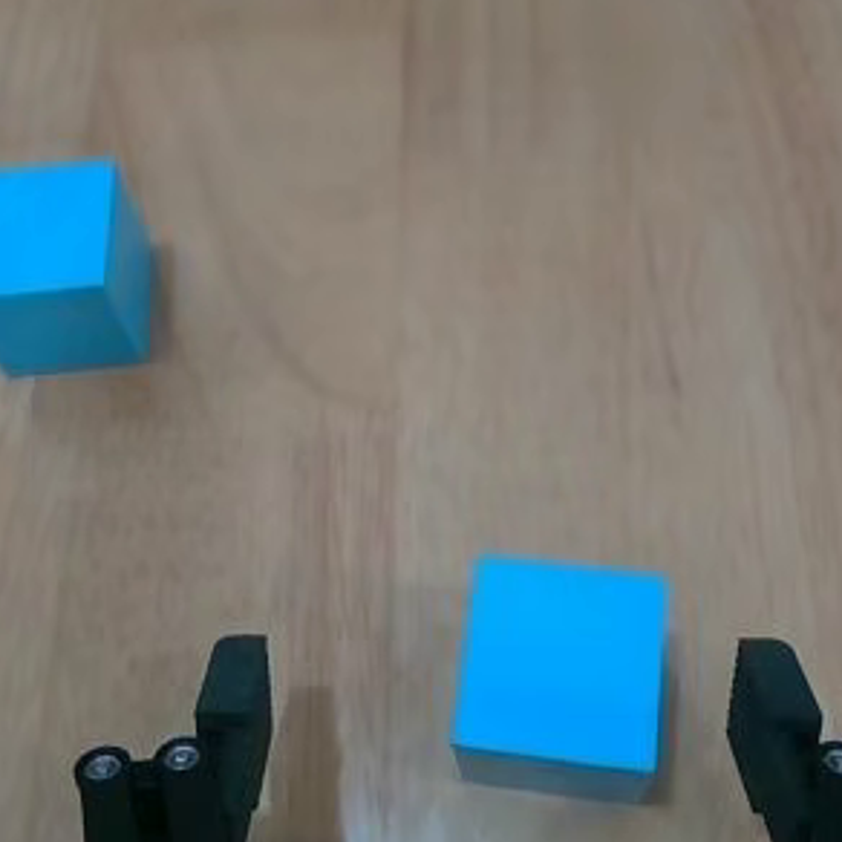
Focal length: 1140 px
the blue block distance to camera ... 17cm
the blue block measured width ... 3cm
